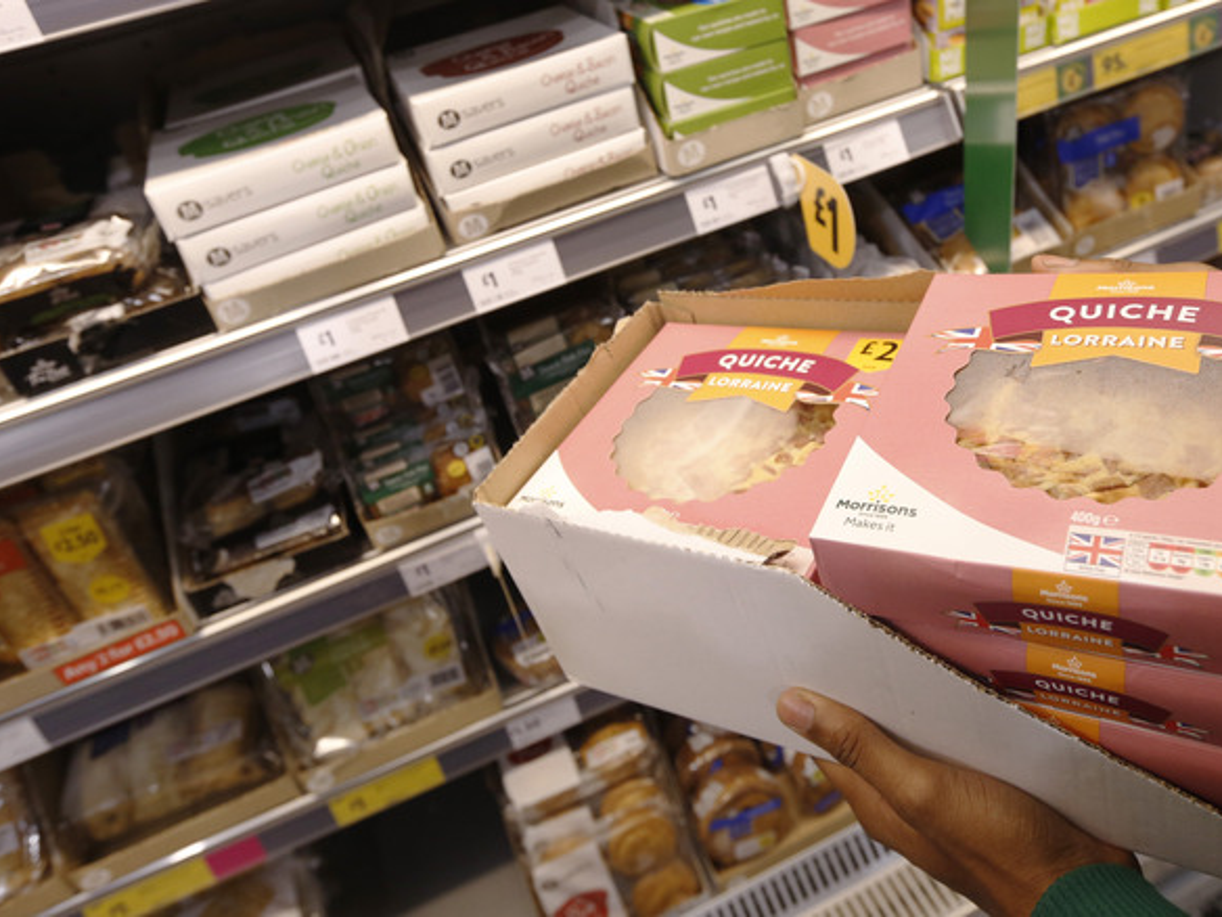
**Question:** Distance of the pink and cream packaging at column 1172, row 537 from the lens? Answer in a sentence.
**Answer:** Along the camera's viewing axis, the pink and cream packaging at column 1172, row 537 is 0.409 m out.

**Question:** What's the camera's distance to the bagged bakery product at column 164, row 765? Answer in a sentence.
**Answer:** The scene depth at the bagged bakery product at column 164, row 765 is 0.953 m.

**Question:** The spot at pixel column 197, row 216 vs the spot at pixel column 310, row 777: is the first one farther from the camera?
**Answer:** no

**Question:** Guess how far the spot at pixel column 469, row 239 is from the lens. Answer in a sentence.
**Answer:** The depth of the spot at pixel column 469, row 239 is 0.798 m.

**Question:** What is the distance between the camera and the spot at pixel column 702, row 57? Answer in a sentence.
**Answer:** The spot at pixel column 702, row 57 has a depth from the camera of 0.794 m.

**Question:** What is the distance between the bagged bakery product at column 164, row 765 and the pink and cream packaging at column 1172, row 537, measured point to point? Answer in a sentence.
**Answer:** The vector from the bagged bakery product at column 164, row 765 to the pink and cream packaging at column 1172, row 537 has a length of 0.864 m.

